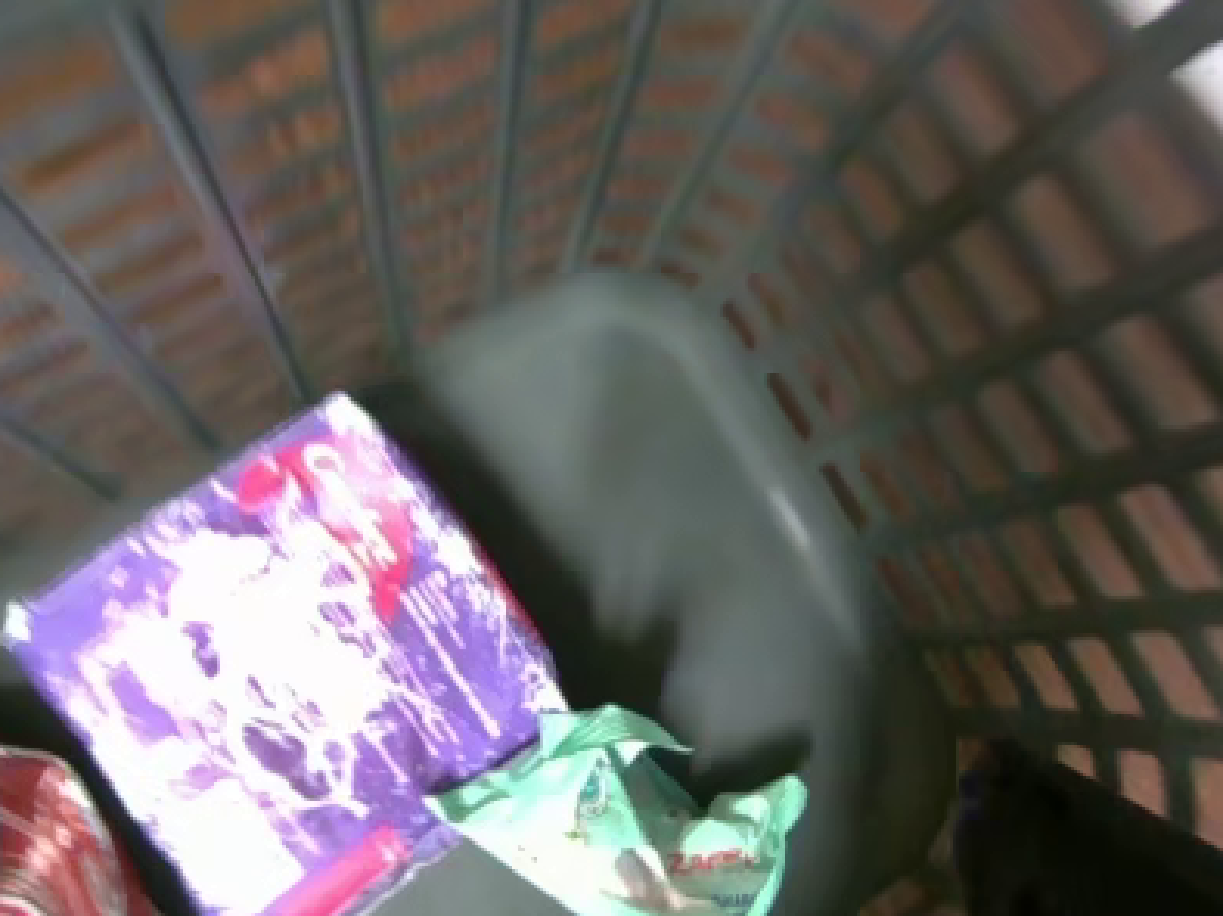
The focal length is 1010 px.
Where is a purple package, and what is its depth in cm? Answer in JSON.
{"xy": [287, 656], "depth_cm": 28.0}
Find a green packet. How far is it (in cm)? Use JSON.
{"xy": [582, 818], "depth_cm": 28.4}
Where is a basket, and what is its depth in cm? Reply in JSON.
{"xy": [892, 181], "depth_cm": 25.1}
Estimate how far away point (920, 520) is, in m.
0.307
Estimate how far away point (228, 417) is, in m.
0.317
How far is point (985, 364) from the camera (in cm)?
25.3
